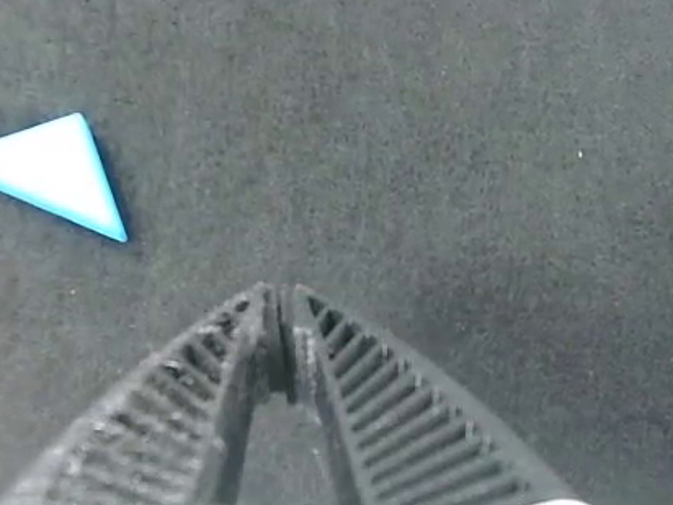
The distance between the camera and pixel 441,87 comes out to 20.0 cm.
A string stretched from pixel 438,79 to pixel 62,293 would measure 11.1 cm.
Along the camera's viewing axis, pixel 260,218 is 18.7 cm out.
